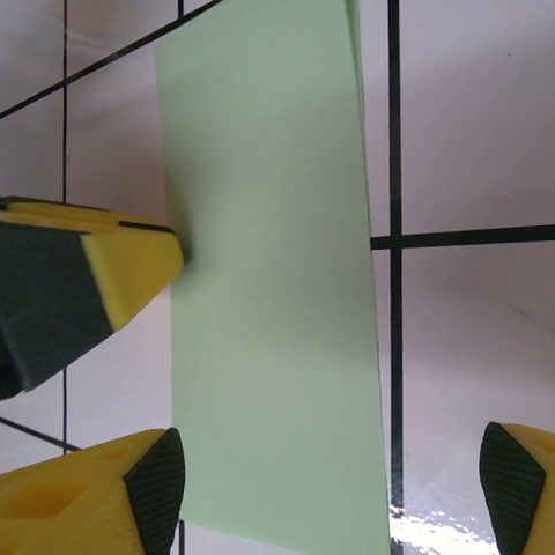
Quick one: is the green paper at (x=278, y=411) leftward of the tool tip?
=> yep
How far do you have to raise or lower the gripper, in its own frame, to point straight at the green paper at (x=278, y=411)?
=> 0.041 m down
